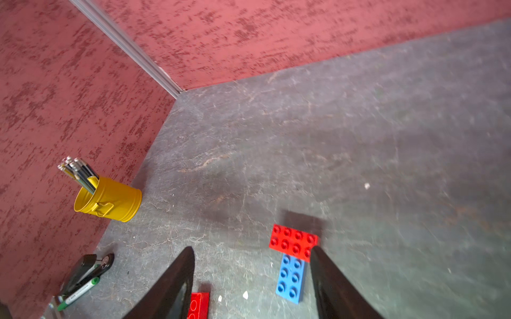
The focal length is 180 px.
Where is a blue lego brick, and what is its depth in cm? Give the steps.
Location: (291, 273)
Endpoints: (278, 276), (303, 281)
Size in pixels = √((303 - 278)² + (281 - 276)²) = 25 px
Real size ≈ 3.2 cm
Depth = focal length · real size / size in pixels = 180 · 3.2 / 25 = 23.0 cm
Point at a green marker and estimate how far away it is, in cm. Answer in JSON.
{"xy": [94, 280], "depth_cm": 44.5}
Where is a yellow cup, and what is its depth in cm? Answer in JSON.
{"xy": [114, 202], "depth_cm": 45.7}
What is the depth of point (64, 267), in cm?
52.6
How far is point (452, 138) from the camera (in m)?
0.241
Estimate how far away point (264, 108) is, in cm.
44.4
